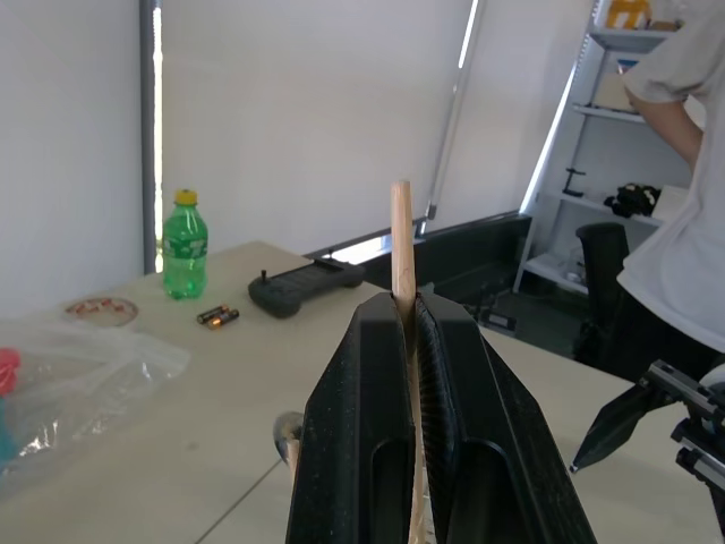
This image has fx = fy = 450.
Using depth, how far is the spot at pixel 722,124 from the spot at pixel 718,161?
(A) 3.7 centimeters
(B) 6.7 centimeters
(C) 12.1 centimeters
(B) 6.7 centimeters
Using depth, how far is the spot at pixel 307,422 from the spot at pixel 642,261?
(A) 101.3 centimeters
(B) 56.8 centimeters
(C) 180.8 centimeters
(A) 101.3 centimeters
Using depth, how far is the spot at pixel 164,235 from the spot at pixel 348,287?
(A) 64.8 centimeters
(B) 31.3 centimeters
(B) 31.3 centimeters
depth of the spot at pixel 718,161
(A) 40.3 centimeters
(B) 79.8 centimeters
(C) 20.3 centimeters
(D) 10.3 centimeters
(B) 79.8 centimeters
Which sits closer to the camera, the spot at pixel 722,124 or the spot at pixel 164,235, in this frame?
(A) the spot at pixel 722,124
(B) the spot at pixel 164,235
(B) the spot at pixel 164,235
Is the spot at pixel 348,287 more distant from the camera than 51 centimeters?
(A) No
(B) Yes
(B) Yes
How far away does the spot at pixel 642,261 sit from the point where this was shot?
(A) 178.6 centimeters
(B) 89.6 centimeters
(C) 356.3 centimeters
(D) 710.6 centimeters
(B) 89.6 centimeters
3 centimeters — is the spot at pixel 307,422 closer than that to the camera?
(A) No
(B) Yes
(A) No
